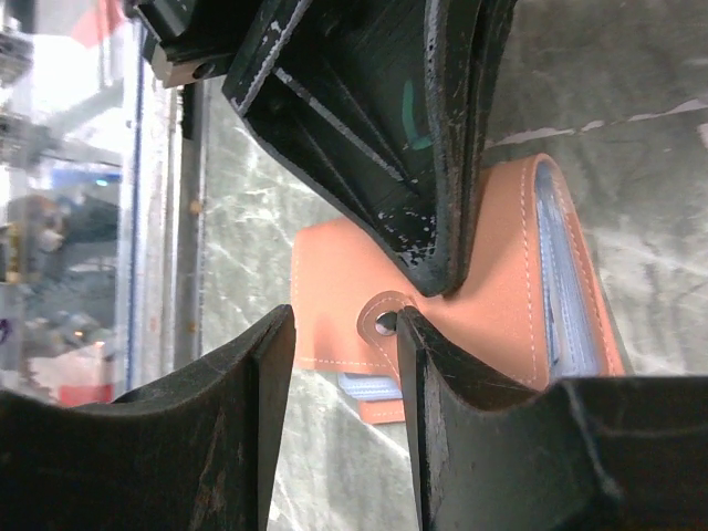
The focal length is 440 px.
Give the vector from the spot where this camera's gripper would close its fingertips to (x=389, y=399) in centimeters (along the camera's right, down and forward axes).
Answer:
(1.4, 3.7, 1.9)

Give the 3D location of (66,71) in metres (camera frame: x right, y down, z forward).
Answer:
(-0.312, -0.202, 0.454)

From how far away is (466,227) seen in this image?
123mm

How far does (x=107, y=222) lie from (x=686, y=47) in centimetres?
40.0

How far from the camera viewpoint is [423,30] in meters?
0.092

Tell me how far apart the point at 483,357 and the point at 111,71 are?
40.7 centimetres

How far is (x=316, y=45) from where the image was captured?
107 mm

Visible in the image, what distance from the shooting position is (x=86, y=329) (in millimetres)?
395

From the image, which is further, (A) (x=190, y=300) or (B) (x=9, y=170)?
(B) (x=9, y=170)

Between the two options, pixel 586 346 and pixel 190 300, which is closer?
pixel 586 346

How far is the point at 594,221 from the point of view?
135mm

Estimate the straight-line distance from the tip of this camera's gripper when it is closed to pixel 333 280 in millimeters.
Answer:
24

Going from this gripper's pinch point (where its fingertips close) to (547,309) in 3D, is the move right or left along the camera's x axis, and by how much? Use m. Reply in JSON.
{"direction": "right", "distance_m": 0.055}

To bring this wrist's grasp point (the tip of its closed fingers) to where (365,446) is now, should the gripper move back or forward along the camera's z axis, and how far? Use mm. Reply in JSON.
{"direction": "forward", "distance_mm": 39}

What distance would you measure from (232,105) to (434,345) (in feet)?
0.272

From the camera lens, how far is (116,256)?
0.357m

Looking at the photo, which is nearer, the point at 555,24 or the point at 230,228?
the point at 555,24

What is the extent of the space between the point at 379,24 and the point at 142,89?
0.307 m

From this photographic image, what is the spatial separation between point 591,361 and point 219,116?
24.6 centimetres

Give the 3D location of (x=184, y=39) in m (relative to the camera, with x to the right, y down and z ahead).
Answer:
(-0.042, -0.052, 0.100)

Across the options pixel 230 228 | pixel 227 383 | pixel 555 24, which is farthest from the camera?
pixel 230 228

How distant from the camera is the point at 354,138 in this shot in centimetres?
11.1

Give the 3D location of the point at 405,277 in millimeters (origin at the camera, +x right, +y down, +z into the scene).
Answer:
(15, 5, 151)

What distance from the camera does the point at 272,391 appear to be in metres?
0.126

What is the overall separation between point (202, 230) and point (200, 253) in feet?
0.049

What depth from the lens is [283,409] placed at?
14.4cm

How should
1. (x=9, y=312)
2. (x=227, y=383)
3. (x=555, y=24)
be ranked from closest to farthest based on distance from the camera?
(x=227, y=383) → (x=555, y=24) → (x=9, y=312)
